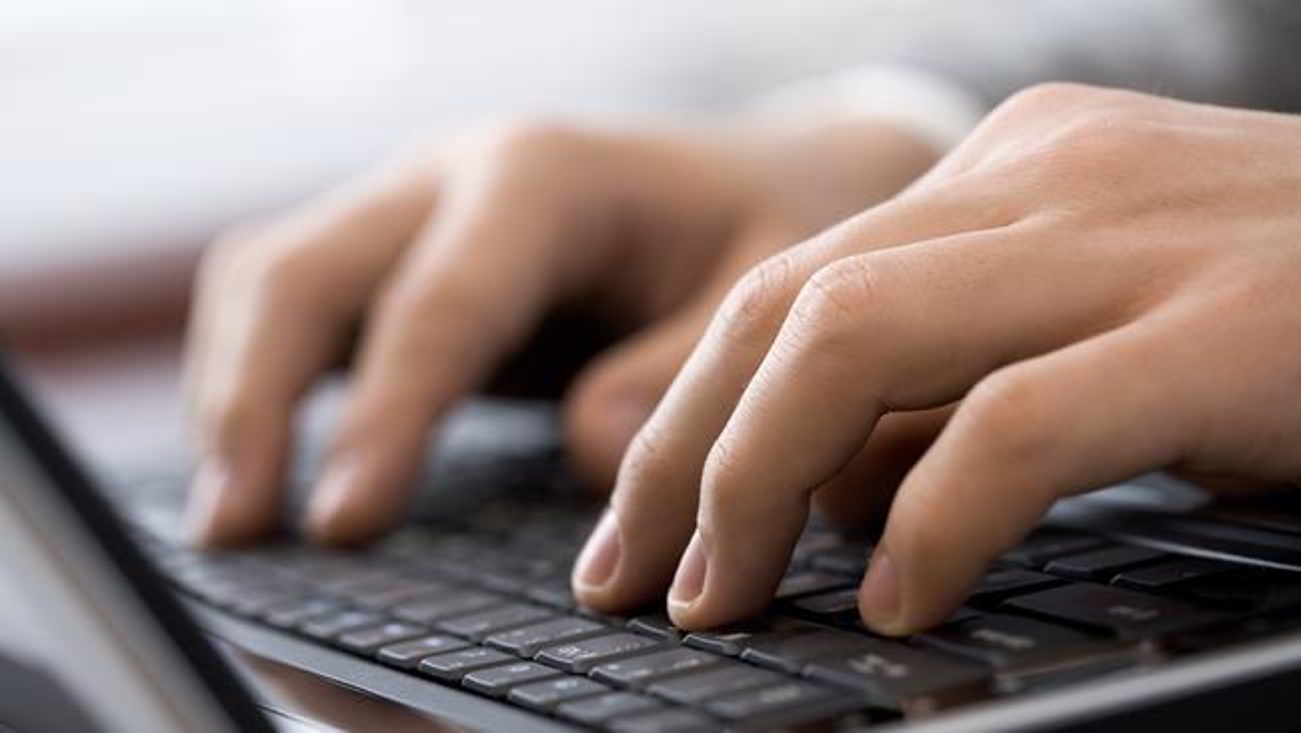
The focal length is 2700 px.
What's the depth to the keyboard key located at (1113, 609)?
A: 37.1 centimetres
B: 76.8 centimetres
A
